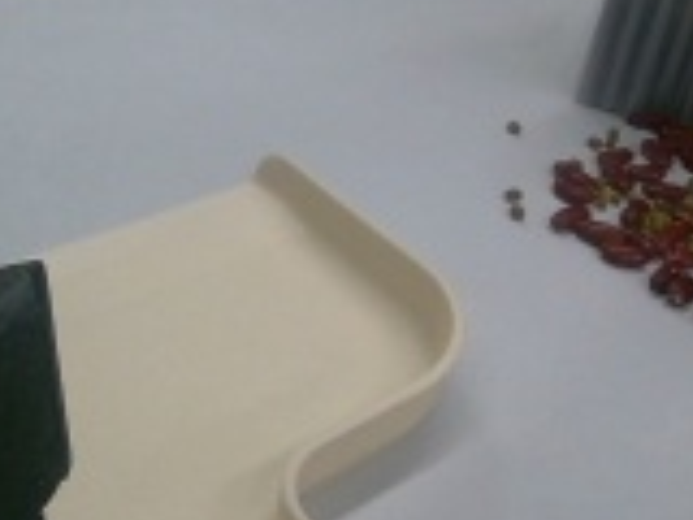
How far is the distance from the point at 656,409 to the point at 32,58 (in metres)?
0.24

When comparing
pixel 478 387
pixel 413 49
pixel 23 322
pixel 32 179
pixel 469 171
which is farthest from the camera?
pixel 413 49

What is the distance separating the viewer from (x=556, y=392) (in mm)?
236

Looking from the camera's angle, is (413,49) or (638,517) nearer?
(638,517)

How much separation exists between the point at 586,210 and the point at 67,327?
0.16m

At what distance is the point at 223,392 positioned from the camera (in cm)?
22.2

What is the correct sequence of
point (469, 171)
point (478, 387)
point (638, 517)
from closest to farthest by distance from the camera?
point (638, 517) → point (478, 387) → point (469, 171)

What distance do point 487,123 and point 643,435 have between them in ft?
0.49

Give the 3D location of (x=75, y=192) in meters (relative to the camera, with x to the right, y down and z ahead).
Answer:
(-0.077, -0.019, 0.278)

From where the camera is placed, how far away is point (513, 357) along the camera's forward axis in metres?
0.24

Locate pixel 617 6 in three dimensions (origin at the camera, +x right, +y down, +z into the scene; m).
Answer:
(0.099, -0.092, 0.336)

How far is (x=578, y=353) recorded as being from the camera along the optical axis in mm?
250

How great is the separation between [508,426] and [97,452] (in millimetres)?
94

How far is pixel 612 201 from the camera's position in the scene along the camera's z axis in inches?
12.24

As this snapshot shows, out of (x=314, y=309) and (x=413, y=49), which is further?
(x=413, y=49)

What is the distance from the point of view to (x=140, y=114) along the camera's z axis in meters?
0.32

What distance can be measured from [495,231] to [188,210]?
0.09 metres

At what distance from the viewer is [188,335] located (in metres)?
0.23

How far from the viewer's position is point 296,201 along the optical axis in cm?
26.8

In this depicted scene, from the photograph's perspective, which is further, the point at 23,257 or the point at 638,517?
the point at 23,257

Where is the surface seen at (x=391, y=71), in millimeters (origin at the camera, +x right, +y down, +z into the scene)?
(18, -73, 368)

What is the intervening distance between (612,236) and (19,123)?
0.19m

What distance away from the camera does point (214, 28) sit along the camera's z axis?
0.38 meters
